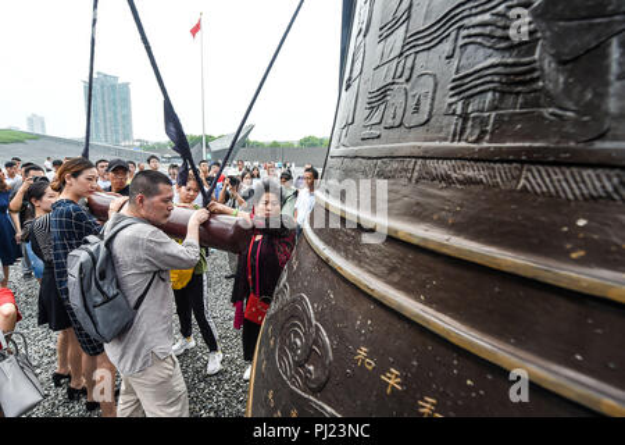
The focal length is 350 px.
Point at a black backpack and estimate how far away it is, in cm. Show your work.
Pixel: (100, 288)
Edge pixels: (93, 235), (107, 342)
Size in pixels = sqrt((107 - 93)**2 + (342 - 235)**2) = 108 px
Physical size ~ 43.0 cm
Distance = focal length * physical size / size in pixels = 350 * 43.0 / 108 = 139.4 cm
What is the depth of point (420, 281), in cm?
72.0
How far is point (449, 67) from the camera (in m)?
0.734
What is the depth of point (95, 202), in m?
1.976
